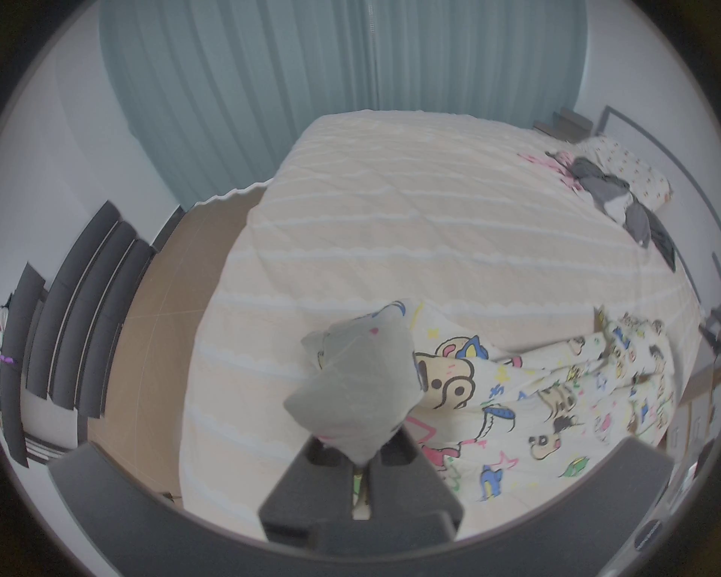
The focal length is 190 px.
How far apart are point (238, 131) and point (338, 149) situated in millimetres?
1075

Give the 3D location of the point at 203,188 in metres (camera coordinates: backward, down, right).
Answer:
(-1.192, -0.797, -1.248)

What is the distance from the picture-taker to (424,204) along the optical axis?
29.8 cm

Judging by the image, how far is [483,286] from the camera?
0.21 metres

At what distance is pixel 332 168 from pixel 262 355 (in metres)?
0.41

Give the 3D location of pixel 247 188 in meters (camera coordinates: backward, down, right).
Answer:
(-1.300, -0.789, -0.880)

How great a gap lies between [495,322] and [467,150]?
1.671 feet

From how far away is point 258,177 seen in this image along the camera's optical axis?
124.0 cm

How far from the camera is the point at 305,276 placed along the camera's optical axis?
239mm

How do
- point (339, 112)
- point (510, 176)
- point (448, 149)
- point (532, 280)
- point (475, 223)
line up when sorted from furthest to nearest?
point (339, 112) > point (448, 149) > point (510, 176) > point (475, 223) > point (532, 280)

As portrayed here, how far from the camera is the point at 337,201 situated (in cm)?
32.4

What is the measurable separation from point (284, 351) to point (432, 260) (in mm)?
203

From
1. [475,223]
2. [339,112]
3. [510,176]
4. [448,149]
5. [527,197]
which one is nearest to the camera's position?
[475,223]

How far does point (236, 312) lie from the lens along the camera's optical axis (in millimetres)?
221

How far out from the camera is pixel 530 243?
0.24 m

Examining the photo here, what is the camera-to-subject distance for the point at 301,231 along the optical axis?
287mm

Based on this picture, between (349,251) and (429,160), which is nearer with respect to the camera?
(349,251)

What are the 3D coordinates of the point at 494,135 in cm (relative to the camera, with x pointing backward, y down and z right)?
(-55.3, -61.8, 54.7)

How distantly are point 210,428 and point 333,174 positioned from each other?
18.56 inches

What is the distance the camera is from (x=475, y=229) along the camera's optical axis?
10.25 inches

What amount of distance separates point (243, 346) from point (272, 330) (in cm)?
3.9

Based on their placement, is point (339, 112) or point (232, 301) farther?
point (339, 112)

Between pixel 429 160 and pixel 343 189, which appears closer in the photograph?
pixel 343 189
